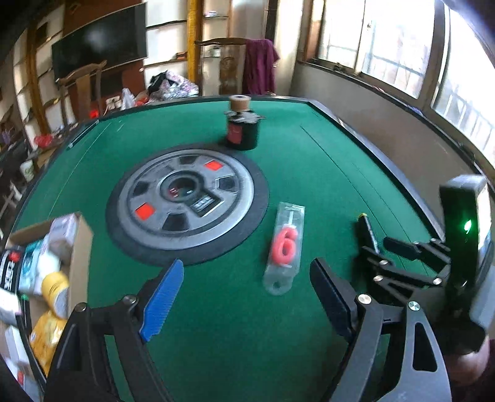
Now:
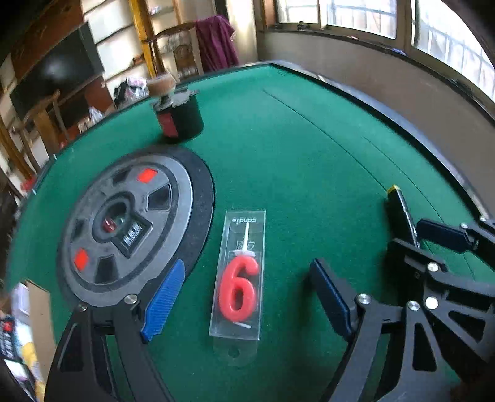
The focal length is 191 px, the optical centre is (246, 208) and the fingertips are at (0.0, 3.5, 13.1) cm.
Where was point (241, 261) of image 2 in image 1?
[288, 230]
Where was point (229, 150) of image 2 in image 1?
[276, 166]
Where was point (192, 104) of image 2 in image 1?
[256, 124]
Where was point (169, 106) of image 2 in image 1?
[242, 121]
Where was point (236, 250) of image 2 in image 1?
[287, 224]
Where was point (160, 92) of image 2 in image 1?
[239, 109]
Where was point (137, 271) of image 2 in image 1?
[207, 227]
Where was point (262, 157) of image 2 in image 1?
[298, 177]
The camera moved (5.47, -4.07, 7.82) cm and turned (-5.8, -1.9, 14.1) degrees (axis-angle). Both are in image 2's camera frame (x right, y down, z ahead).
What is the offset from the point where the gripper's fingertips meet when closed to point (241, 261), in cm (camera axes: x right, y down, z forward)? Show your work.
Same point in image 1: (288, 230)
Lens distortion: small
Without the rotation = (288, 230) rotated by (5.8, 1.9, -14.1) degrees = (296, 199)
Disparity in y = 199 - 261 = -62 px
Pixels from centre = 199 - 208 = -9 px
Depth = (focal length * move down - pixels from centre * move ahead) / disparity = (191 * (-4.07) - (-9) * 7.82) / (-62) = (-777.37 - (-70.38)) / (-62) = -706.99 / (-62) = 11.4 cm
Right of the camera = (x - centre x) * depth / focal length = (241 - 246) * 11.4 / 191 = -0.3 cm
Down from the camera = (y - centre y) * depth / focal length = (261 - 208) * 11.4 / 191 = 3.2 cm
Offset = (right, down, depth) - fingertips = (-0.3, 3.2, 11.4) - (0.0, 3.5, 13.1) = (-0.3, -0.3, -1.7) cm
Is that point where the fingertips would close? yes
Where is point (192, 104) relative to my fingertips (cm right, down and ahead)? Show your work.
Same point in image 1: (256, 124)
Lens distortion: too large to triangulate
Depth by eye ≈ 19.9 cm
Right of the camera ≈ -6.6 cm
Down from the camera ≈ -12.5 cm
Offset = (right, down, depth) - fingertips = (-6.6, -12.5, 19.9) - (0.0, 3.5, 13.1) = (-6.6, -16.0, 6.8) cm
Is that point where the fingertips would close? no
